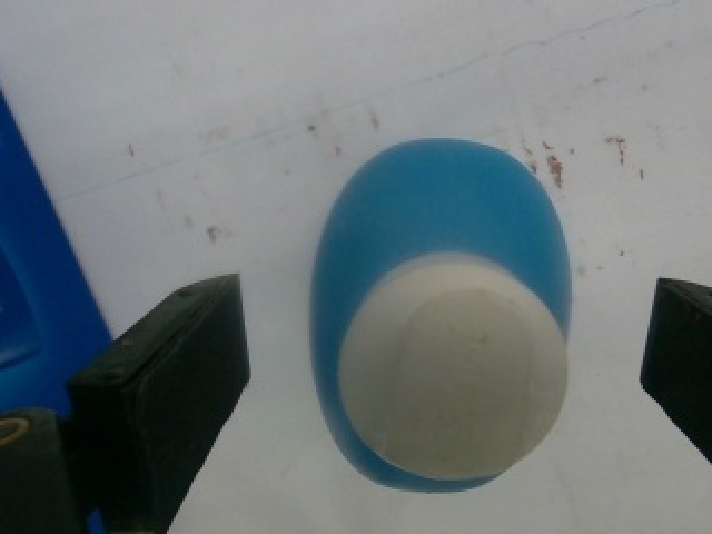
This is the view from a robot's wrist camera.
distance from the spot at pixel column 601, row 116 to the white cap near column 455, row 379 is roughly 23 centimetres
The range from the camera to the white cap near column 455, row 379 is 6 centimetres.
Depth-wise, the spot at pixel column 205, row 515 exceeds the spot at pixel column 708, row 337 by 23 centimetres.
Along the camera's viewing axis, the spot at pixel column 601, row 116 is 24 centimetres out.
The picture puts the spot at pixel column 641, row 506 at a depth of 28 centimetres.
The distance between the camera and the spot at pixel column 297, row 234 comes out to 26 centimetres.
